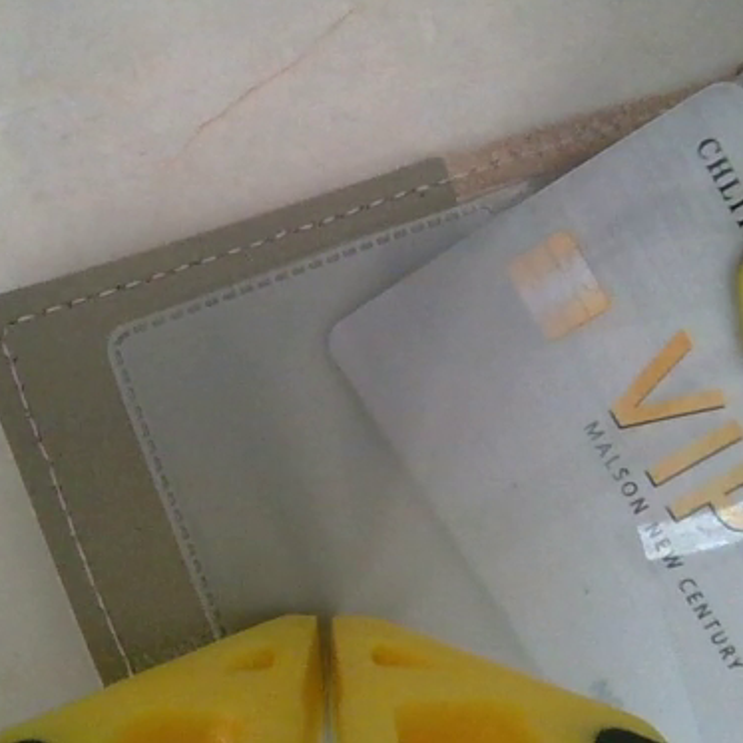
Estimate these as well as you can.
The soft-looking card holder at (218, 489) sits 0.023 meters from the gripper's fingertips.
